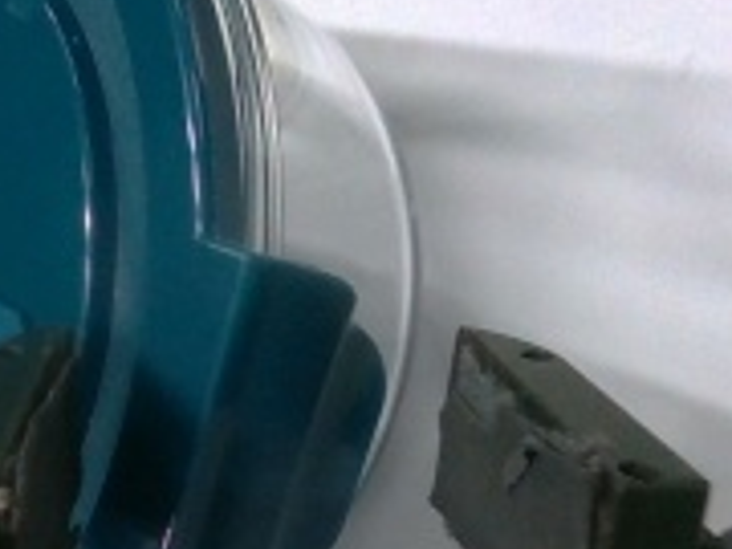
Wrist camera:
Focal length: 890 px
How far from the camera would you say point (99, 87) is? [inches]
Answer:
5.4in
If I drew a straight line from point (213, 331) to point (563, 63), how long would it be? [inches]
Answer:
5.1in
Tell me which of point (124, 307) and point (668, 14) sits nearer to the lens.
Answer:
point (124, 307)
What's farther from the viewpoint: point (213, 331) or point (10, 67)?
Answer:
point (10, 67)
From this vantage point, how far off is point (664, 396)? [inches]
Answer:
6.5in
